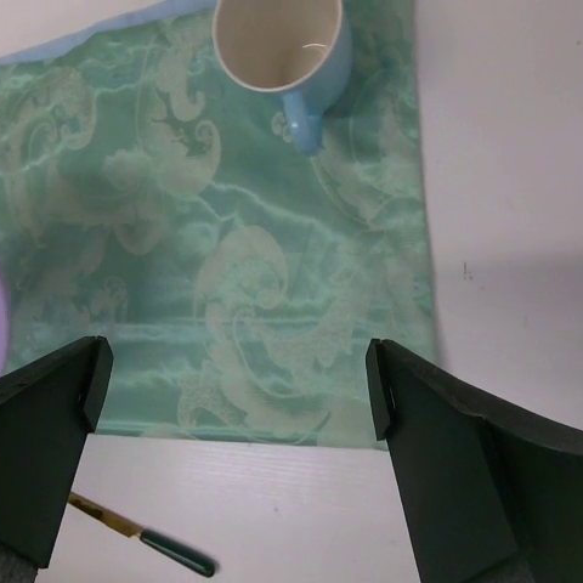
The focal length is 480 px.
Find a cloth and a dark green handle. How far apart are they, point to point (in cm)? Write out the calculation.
Cloth: at (145, 201), depth ≈ 43.5 cm
Dark green handle: at (197, 561), depth ≈ 44.4 cm
Difference in the image plane ≈ 33.9 cm
Depth difference = 44.4 - 43.5 = 0.9 cm
Total distance = √(difference in the image plane² + depth difference²) = √(33.9² + 0.9²) = 33.9 cm
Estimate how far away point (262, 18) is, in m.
0.328
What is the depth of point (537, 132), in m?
0.328
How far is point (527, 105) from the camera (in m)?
0.329
